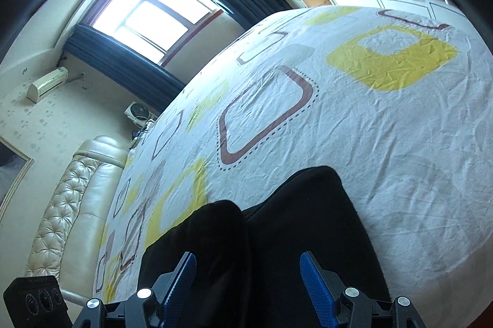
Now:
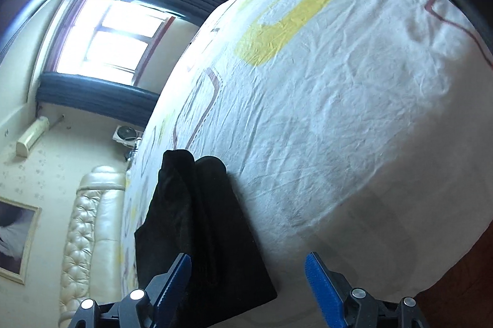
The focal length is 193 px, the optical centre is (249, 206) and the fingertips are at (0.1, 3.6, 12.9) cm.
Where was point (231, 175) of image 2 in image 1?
[354, 198]
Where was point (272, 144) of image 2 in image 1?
[416, 183]
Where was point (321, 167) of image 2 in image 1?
[462, 222]
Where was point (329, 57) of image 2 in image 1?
[459, 122]
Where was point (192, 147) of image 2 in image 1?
[266, 144]
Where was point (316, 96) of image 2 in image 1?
[455, 154]
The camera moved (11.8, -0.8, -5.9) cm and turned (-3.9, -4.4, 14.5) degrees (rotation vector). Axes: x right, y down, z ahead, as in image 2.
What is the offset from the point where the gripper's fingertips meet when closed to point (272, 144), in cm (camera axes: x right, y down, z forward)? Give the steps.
In image 1: (416, 183)
Lens distortion: too large to triangulate
Depth by eye ≈ 16.0 cm
Right of the camera ≈ 2.0 cm
Down from the camera ≈ -5.4 cm
From the fingertips = (right, down, depth) - fingertips = (2.0, -5.4, 16.0) - (0.1, 3.6, 12.9) = (1.9, -9.0, 3.1) cm
Between the fingers? no
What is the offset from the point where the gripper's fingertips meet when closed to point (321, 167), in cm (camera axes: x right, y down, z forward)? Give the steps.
In image 1: (462, 222)
Lens distortion: too large to triangulate
Depth by eye ≈ 12.0 cm
Right of the camera ≈ 4.8 cm
Down from the camera ≈ -2.6 cm
From the fingertips = (right, down, depth) - fingertips = (4.8, -2.6, 12.0) - (0.1, 3.6, 12.9) = (4.7, -6.2, -0.9) cm
Between the fingers? no
